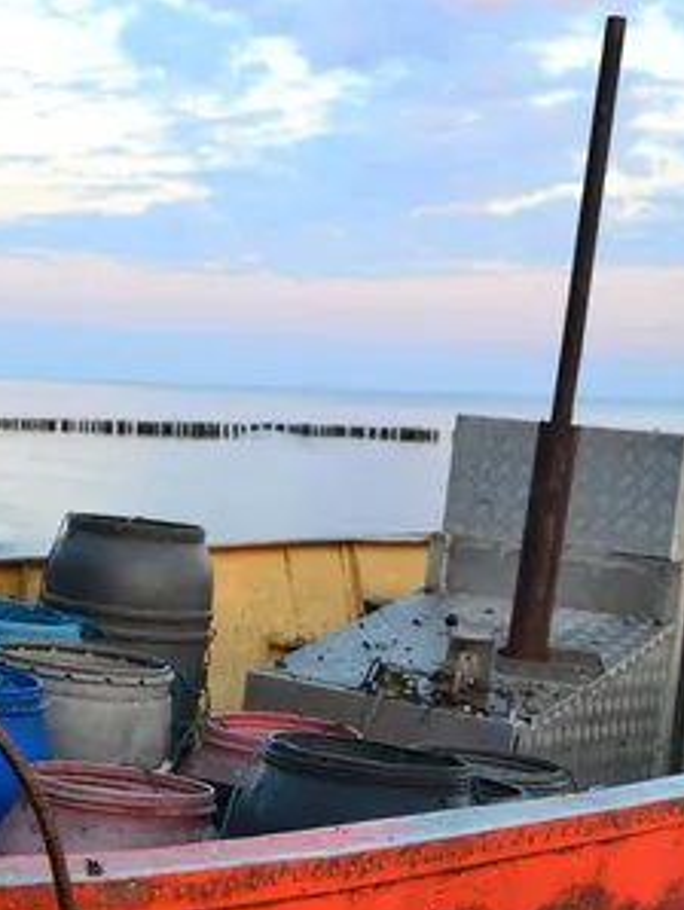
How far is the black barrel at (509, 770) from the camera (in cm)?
389.0
